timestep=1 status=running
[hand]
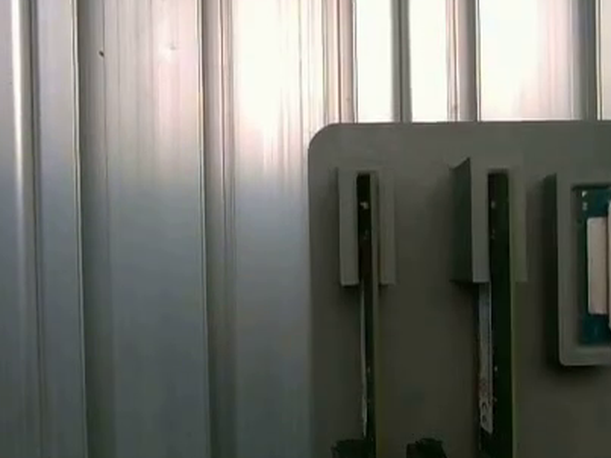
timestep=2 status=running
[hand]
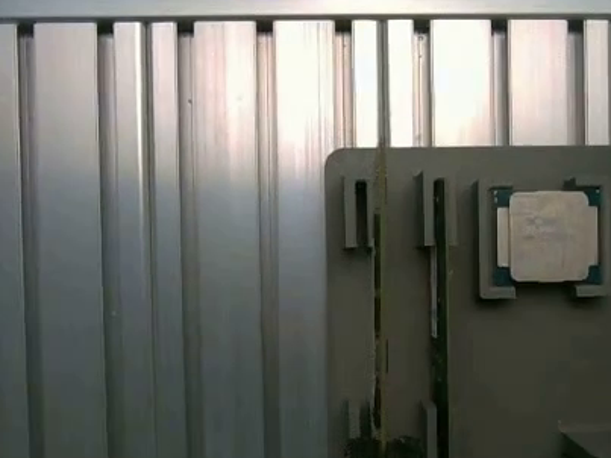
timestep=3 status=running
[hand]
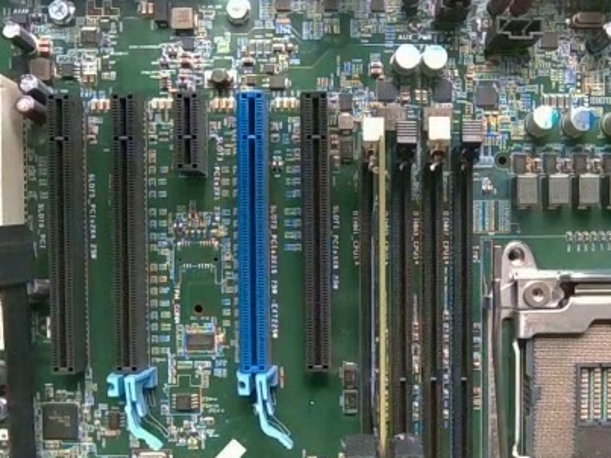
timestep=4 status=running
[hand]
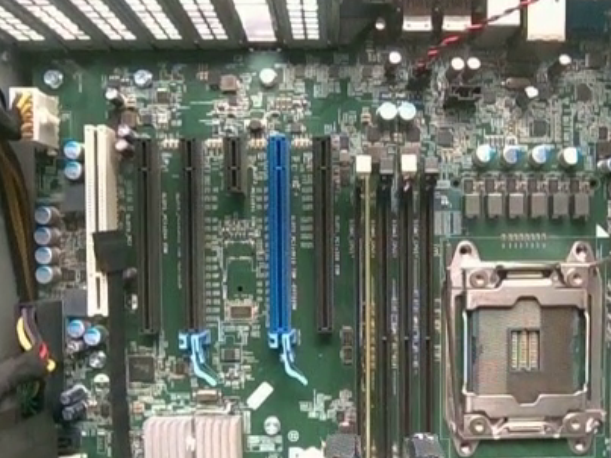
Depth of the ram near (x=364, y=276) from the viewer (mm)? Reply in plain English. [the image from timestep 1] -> From the lens, the ram near (x=364, y=276) is about 163 mm away.
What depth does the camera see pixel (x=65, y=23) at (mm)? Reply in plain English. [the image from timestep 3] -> The z-distance from the camera to pixel (x=65, y=23) is 208 mm.
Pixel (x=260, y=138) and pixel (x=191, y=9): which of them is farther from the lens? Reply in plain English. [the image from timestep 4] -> Of pixel (x=260, y=138) and pixel (x=191, y=9), the more distant from the viewpoint is pixel (x=260, y=138).
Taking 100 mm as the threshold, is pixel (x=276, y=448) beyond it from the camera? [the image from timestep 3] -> Yes.
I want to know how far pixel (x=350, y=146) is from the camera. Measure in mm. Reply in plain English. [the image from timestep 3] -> The z-distance from the camera to pixel (x=350, y=146) is 202 mm.
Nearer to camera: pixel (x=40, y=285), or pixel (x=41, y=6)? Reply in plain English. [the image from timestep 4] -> Of pixel (x=40, y=285) and pixel (x=41, y=6), the lower depth value goes to pixel (x=41, y=6).
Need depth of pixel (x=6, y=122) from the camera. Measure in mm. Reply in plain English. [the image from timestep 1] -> The image puts pixel (x=6, y=122) at a depth of 199 mm.
